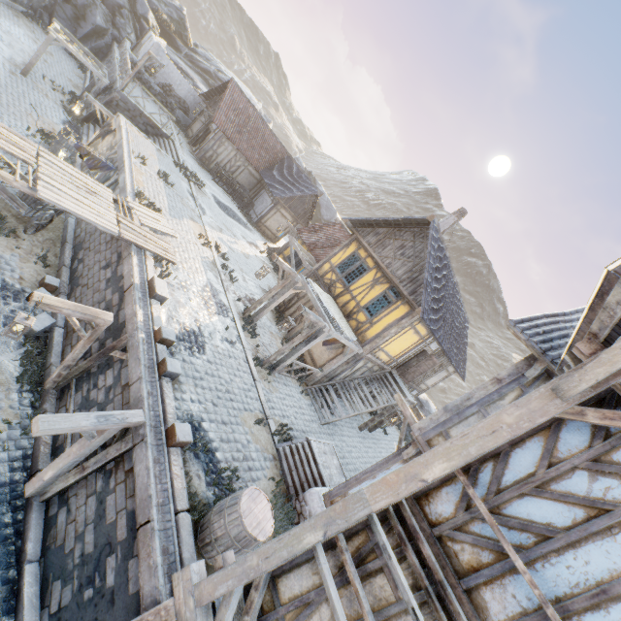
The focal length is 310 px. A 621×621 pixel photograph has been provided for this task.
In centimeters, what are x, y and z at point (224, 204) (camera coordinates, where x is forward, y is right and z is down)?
(2288, -633, -783)

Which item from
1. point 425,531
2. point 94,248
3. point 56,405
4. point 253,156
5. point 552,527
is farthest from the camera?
point 253,156

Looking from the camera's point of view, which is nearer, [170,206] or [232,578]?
[232,578]

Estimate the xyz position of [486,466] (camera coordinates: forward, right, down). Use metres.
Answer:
(3.83, 2.17, 1.92)

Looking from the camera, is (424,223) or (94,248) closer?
(94,248)

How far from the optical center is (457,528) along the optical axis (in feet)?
12.3

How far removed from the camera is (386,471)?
7445 mm

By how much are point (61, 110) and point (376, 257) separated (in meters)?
21.1

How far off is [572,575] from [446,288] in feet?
46.6

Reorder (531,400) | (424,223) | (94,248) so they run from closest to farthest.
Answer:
(531,400) → (94,248) → (424,223)

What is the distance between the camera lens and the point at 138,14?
94.3 feet

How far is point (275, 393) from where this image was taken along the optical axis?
11.5 meters

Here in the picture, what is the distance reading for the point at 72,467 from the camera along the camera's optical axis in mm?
6367

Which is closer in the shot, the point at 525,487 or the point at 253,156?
the point at 525,487

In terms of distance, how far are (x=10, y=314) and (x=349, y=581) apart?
1086 cm

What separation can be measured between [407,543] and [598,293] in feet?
11.3

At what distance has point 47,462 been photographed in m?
7.11

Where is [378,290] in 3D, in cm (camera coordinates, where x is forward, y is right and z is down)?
(1462, 322, -94)

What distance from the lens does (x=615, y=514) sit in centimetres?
313

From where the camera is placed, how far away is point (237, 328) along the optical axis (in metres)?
12.2

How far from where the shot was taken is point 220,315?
38.7 feet

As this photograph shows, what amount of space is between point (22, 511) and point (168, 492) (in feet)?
11.8

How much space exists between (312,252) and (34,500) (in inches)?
708
